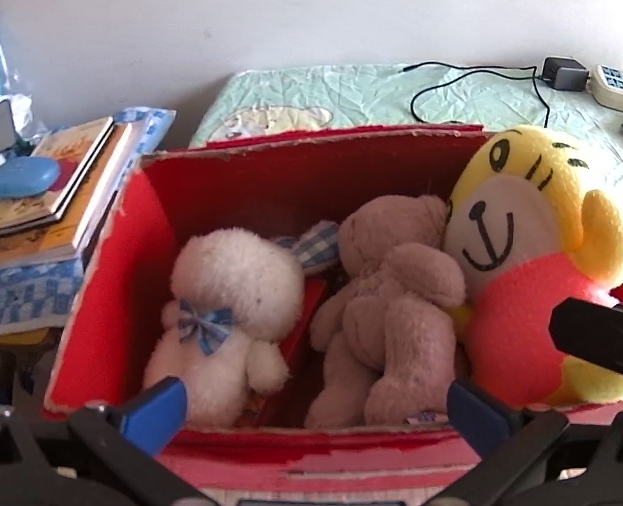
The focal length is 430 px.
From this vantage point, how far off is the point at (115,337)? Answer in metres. 0.236 metres.
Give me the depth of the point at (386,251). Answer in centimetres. 23.7 centimetres.
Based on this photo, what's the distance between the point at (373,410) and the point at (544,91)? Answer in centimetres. 57.8 centimetres.
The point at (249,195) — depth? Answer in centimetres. 31.0 centimetres.
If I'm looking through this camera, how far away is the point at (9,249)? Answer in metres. 0.451 metres.
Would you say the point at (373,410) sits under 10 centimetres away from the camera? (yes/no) No.
